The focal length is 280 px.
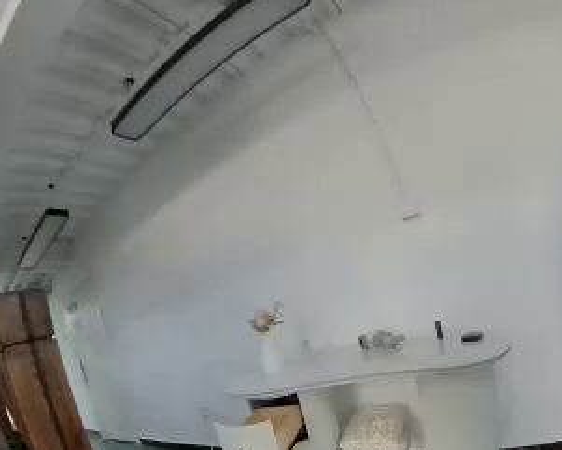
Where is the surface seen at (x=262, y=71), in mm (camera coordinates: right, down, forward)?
(-103, -1000, 1873)

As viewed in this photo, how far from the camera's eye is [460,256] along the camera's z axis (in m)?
1.213

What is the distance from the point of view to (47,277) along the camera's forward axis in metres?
3.300

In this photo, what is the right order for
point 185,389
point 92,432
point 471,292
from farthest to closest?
point 92,432 → point 185,389 → point 471,292

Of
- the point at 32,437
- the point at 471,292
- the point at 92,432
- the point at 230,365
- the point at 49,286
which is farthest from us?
the point at 49,286

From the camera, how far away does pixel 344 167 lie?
1.545 m

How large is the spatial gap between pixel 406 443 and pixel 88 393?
3.865m

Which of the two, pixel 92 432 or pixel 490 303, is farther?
pixel 92 432

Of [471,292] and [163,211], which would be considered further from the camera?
[163,211]

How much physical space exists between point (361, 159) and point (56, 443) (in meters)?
1.707

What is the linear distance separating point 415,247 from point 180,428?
7.590ft

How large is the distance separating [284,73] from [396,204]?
1.053 m

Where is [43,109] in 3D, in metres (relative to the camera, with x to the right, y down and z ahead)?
(-1.399, -0.840, 1.479)

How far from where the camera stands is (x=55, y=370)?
1.888 feet

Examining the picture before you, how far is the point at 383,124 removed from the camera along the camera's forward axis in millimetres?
1475

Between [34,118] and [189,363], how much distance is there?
204.4cm

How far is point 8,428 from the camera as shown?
4.072ft

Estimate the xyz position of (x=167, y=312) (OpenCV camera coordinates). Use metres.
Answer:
(-0.919, 0.664, 2.077)

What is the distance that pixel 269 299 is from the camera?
65.08 inches

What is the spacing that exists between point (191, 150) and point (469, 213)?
1788 millimetres

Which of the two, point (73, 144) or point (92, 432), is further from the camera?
point (92, 432)

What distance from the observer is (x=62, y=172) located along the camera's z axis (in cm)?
203.5

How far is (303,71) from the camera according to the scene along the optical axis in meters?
1.731
